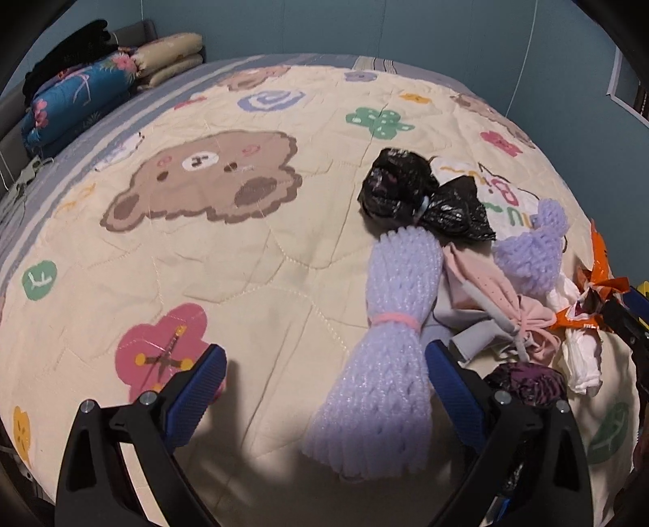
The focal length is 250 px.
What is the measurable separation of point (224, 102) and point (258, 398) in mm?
469

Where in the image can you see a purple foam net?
(390,353)

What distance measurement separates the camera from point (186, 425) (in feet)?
0.218

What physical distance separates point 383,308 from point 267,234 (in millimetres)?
105

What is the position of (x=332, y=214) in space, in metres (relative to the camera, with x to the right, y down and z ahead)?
(0.007, -0.049, 0.196)

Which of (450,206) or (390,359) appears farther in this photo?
(450,206)

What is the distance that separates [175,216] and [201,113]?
27.5cm

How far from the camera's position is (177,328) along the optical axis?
5.30 inches

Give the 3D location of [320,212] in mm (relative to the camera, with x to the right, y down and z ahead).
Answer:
(-3, -51, 197)

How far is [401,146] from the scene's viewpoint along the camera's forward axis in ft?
0.856

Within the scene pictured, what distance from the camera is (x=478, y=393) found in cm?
6.7

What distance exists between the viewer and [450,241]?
179 mm

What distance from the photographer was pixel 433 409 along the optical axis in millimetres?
114

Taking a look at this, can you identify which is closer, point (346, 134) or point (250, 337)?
point (250, 337)

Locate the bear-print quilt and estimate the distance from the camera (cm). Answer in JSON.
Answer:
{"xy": [243, 264], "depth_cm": 16.7}

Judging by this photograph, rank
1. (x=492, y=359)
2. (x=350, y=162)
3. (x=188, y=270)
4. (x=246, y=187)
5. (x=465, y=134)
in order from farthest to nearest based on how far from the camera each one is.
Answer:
(x=465, y=134) > (x=350, y=162) > (x=246, y=187) > (x=188, y=270) > (x=492, y=359)

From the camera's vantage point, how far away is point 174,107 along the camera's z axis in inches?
14.27

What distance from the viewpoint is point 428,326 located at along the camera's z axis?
144 mm

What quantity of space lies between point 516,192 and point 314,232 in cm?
26.1
